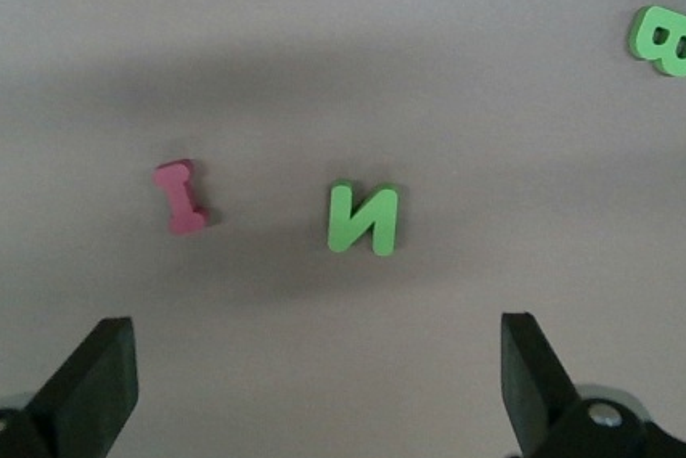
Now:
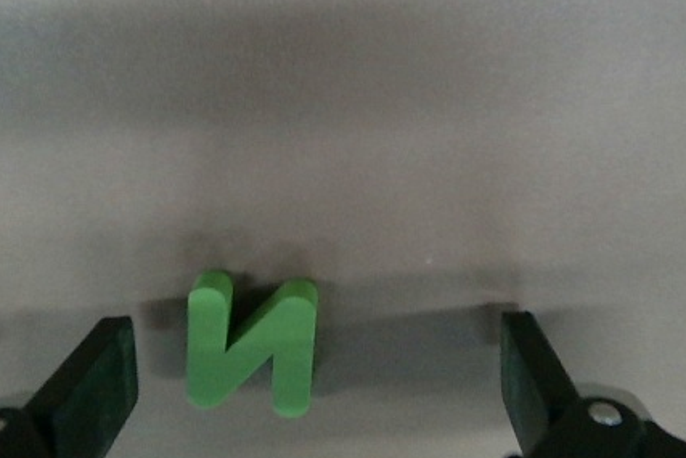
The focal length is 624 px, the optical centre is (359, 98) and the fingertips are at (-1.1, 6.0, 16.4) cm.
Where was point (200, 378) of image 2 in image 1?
[335, 234]
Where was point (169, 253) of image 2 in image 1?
[318, 170]
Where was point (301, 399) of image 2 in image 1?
[389, 246]
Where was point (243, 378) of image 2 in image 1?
[358, 234]
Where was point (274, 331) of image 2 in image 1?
[376, 208]
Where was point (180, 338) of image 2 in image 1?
[322, 216]
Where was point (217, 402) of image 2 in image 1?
[344, 248]
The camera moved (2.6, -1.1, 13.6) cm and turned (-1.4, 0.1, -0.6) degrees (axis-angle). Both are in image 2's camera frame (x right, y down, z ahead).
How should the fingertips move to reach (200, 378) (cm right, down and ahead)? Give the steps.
Match in image 1: (335, 234)
Lens distortion: small
Corrected for the turn = (335, 234) rotated by (1.4, -0.1, 0.6) degrees = (333, 218)
Disparity in y = 218 - 378 = -160 px
Pixels from centre = 218 - 98 = 120 px
Depth = (focal length · move down - pixels from centre · move ahead) / disparity = (624 · (-1.1) - 120 · 13.6) / (-160) = (-686.4 - 1632) / (-160) = -2318.4 / (-160) = 14.5 cm
Right of the camera = (x - centre x) · depth / focal length = (200 - 359) · 14.5 / 624 = -3.7 cm
Down from the camera = (y - centre y) · depth / focal length = (378 - 98) · 14.5 / 624 = 6.5 cm
From the fingertips = (right, down, depth) - fingertips = (-3.7, 6.5, 14.5) - (-1.1, 6.0, 16.4) = (-2.6, 0.5, -1.9) cm
Between the fingers? maybe
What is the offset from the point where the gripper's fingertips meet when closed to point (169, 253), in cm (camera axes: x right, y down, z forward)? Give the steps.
Match in image 1: (318, 170)
Lens distortion: small
Corrected for the turn = (318, 170) rotated by (1.4, -0.1, 0.6) degrees = (316, 154)
Disparity in x = 316 - 169 = 147 px
Pixels from centre = 316 - 359 = -43 px
Depth = (focal length · move right - pixels from centre · move ahead) / disparity = (624 · 2.6 - (-43) · 13.6) / 147 = (1622.4 - (-584.8)) / 147 = 2207.2 / 147 = 15.0 cm
Right of the camera = (x - centre x) · depth / focal length = (169 - 359) · 15.0 / 624 = -4.6 cm
Down from the camera = (y - centre y) · depth / focal length = (253 - 98) · 15.0 / 624 = 3.7 cm
From the fingertips = (right, down, depth) - fingertips = (-4.6, 3.7, 15.0) - (-1.1, 6.0, 16.4) = (-3.5, -2.3, -1.4) cm
Between the fingers? no
